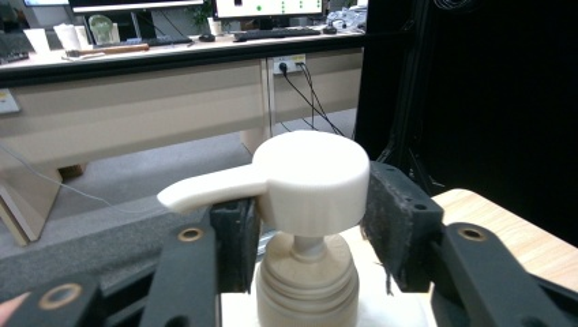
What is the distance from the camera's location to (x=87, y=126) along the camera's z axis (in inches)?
49.17

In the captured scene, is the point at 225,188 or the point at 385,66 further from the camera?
the point at 385,66

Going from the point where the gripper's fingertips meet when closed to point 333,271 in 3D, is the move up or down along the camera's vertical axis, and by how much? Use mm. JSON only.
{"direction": "down", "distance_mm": 27}

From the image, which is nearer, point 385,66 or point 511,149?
point 511,149

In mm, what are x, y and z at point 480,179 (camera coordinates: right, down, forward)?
(735, 59, 1128)

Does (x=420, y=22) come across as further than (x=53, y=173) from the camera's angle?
No

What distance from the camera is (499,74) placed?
38.07 inches

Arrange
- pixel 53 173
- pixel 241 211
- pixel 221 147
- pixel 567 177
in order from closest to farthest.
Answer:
pixel 241 211, pixel 567 177, pixel 53 173, pixel 221 147

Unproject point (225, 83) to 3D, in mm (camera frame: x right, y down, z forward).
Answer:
(-302, -381, 1405)

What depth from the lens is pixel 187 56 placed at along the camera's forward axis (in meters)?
0.818

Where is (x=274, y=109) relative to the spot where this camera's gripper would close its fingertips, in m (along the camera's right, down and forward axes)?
(-0.086, -0.293, 1.450)

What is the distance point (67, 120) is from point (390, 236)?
58.23 inches

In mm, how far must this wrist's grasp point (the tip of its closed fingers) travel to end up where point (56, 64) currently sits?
867

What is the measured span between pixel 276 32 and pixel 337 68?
0.378 m

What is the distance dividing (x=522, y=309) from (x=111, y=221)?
170.2cm

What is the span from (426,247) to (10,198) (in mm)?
1662

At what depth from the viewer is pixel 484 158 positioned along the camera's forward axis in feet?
3.585

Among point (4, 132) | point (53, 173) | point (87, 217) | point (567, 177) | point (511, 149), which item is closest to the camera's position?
point (567, 177)

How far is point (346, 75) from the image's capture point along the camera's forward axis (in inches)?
63.84

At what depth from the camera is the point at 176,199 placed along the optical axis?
76mm

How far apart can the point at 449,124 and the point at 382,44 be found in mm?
420

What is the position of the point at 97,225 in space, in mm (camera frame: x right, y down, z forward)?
(-934, 301, 1432)

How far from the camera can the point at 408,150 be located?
4.378ft

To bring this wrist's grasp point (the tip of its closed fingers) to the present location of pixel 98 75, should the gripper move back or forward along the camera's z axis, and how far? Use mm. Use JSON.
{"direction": "forward", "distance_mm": 636}

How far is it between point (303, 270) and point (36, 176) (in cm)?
182.9

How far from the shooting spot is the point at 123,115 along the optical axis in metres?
1.286

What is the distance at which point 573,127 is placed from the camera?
845 mm
